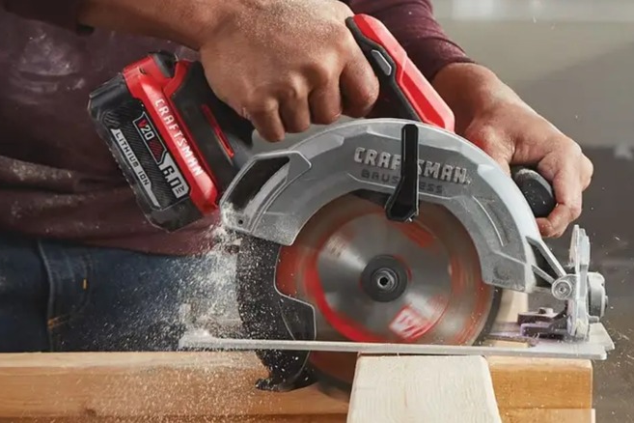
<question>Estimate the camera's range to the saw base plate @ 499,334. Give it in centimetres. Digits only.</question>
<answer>103.0</answer>
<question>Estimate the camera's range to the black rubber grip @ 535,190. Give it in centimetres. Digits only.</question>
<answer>106.3</answer>
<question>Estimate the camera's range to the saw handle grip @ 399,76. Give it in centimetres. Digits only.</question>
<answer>103.2</answer>
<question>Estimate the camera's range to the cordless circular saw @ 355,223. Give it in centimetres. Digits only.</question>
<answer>102.7</answer>
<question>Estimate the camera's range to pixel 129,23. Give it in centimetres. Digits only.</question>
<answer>111.7</answer>
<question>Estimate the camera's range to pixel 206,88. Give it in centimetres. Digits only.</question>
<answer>106.2</answer>
